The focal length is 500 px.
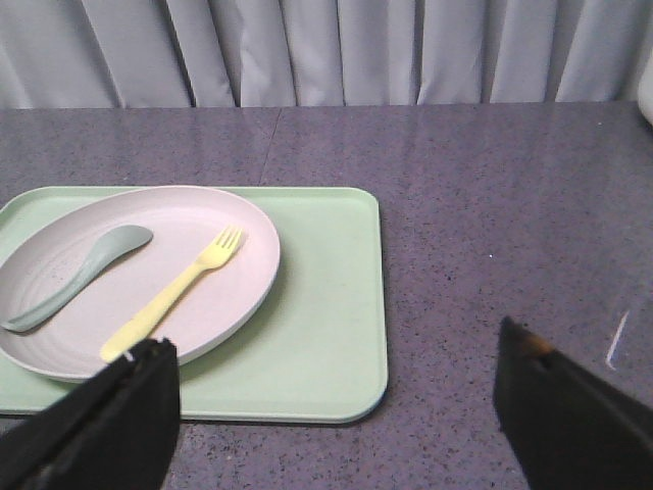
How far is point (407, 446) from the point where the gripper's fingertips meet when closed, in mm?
219

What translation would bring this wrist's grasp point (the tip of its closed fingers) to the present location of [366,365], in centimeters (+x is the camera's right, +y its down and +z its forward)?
(2.7, 6.1, 23.5)

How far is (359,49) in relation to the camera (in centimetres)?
66.9

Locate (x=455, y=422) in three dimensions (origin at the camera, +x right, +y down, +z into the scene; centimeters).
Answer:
(8.3, 11.9, 31.8)

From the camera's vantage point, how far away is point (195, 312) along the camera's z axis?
1.300ft

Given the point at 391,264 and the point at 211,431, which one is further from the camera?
the point at 391,264

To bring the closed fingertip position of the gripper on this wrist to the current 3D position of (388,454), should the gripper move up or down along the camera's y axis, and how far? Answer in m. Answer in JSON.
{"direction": "down", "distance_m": 0.101}

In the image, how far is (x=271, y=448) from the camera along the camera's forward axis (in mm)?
309

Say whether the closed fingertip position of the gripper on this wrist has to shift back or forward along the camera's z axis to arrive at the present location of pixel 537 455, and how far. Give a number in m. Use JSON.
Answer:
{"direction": "back", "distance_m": 0.020}

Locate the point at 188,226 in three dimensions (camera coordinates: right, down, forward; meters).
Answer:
(-0.128, -0.007, 0.478)

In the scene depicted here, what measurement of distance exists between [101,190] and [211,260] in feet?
0.60

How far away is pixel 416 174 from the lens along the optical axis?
1.825 feet

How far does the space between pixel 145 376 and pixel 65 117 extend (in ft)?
2.37

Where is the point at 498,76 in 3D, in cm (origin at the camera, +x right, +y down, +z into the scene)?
(23.4, -20.9, 67.4)

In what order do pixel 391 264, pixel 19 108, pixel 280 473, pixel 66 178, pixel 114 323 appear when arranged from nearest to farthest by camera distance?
1. pixel 280 473
2. pixel 114 323
3. pixel 391 264
4. pixel 66 178
5. pixel 19 108

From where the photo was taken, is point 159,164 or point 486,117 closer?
point 159,164

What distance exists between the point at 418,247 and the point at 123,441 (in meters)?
0.39

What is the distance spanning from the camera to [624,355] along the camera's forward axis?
0.35 metres

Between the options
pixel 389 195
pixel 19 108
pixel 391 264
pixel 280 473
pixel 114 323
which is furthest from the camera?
pixel 19 108

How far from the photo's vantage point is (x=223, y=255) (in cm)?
44.2

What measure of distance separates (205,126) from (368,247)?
337mm

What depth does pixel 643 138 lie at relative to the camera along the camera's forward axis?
59.7 centimetres

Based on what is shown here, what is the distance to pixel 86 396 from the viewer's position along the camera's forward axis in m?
0.09

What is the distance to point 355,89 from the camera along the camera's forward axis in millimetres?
703

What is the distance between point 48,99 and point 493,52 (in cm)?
62.9

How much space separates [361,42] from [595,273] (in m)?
0.41
